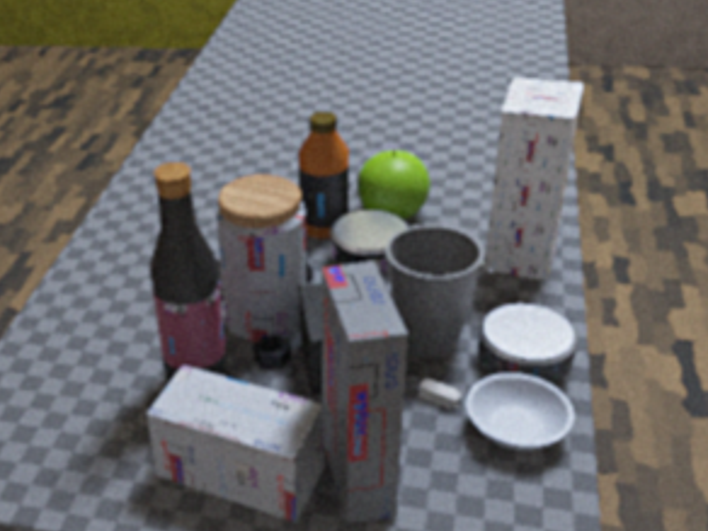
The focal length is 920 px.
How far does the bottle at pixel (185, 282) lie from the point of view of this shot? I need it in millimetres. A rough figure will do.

772 mm

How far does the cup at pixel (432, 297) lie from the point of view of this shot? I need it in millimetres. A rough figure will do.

857 mm

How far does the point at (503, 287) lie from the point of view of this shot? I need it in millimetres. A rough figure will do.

1006 mm

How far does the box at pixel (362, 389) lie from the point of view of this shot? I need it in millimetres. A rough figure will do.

664 mm

